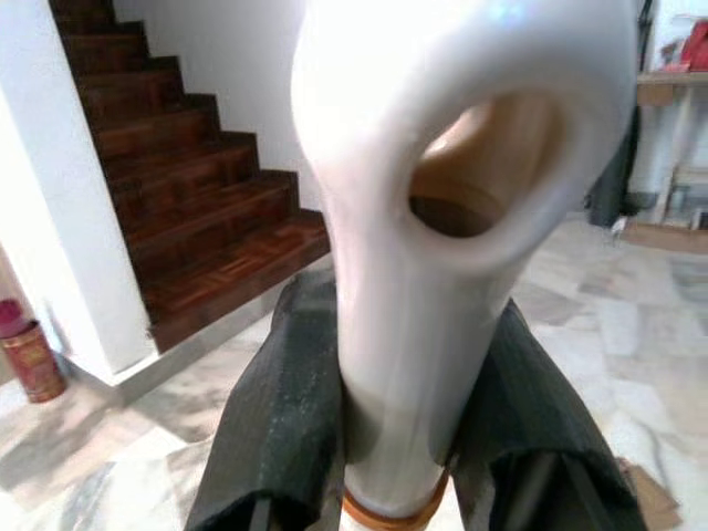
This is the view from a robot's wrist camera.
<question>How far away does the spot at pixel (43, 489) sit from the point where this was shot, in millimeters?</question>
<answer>1003</answer>
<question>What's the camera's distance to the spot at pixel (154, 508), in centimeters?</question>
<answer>94.3</answer>
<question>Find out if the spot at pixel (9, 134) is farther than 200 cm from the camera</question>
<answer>no</answer>
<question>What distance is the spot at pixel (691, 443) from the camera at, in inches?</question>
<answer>39.8</answer>
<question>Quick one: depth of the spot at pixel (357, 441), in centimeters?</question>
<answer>7.1</answer>
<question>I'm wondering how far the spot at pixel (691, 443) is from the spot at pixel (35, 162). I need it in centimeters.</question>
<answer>156.1</answer>
